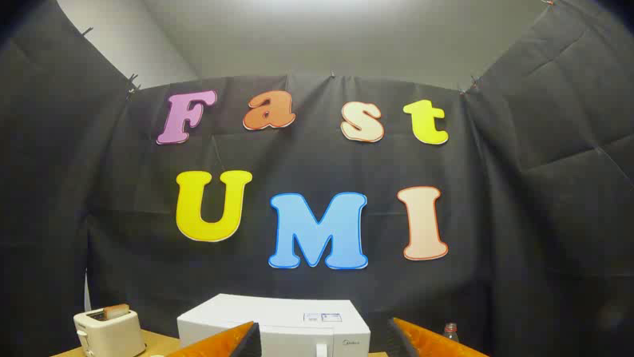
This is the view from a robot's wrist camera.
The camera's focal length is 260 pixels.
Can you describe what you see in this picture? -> Colorful letters spelling "Fast UMI" hang on a black cloth backdrop, with a white microwave and a cream toaster below and orange gripper fingers at the bottom edge.
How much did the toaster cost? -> I can't tell the toaster's price from a photo.
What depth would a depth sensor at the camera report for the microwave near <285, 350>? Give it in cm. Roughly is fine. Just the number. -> 38
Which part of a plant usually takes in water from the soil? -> The roots
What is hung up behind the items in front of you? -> Black cloth
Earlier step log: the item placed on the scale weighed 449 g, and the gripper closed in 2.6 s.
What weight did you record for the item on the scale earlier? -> 449 g
